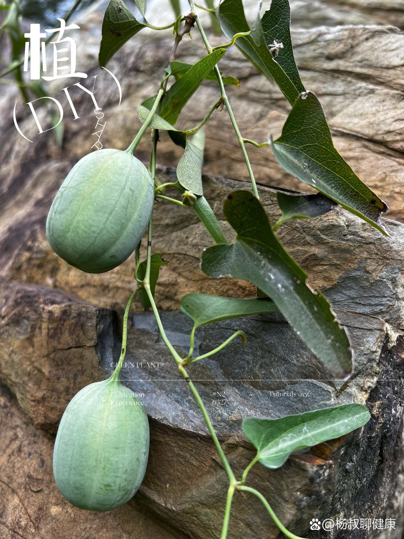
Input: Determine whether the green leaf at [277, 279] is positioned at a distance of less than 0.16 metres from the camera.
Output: no
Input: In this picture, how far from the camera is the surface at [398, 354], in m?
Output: Looks like 0.252 metres.
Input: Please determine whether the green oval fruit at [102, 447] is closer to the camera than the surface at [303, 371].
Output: yes
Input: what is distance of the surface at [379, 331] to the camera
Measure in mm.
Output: 242 millimetres or so.
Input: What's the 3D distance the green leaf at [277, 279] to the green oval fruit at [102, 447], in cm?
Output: It comes to 8.7 centimetres.
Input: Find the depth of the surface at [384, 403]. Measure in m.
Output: I'd estimate 0.249 metres.
